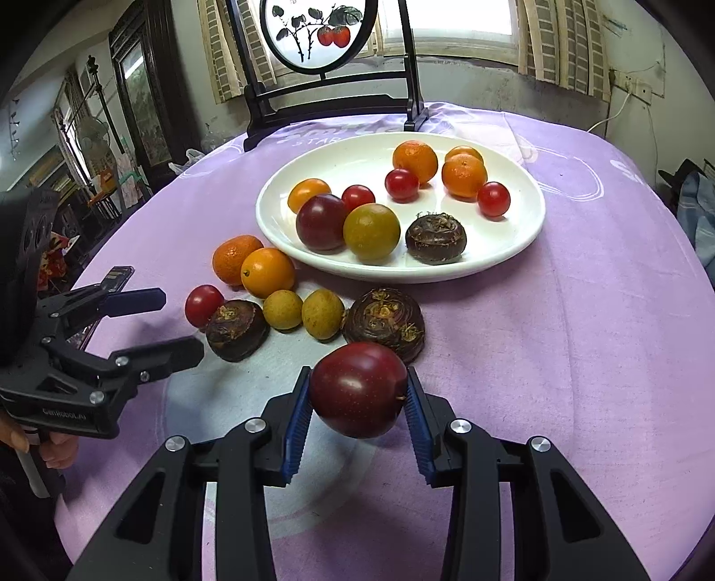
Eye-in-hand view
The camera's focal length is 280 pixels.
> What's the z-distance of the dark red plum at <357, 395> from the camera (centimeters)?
around 9.4 centimeters
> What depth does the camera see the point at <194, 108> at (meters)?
around 1.096 meters
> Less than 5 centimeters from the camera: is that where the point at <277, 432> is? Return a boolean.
false
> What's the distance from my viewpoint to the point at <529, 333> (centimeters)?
around 14.4 centimeters
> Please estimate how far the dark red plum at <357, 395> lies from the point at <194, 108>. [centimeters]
around 183.1 centimeters
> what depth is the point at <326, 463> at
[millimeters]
around 120 millimeters
